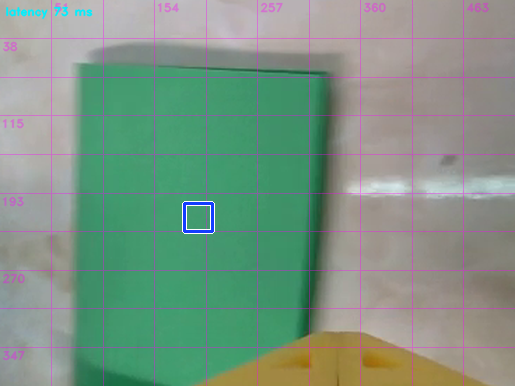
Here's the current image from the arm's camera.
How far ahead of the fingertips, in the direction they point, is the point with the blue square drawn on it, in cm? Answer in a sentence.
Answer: The remaining forward travel before the fingers are even with the point with the blue square drawn on it is 5.9 cm.
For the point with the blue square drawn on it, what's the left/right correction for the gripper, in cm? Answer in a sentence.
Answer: The left/right gap between the gripper fingers and the point with the blue square drawn on it measures 3.9 cm to the left.
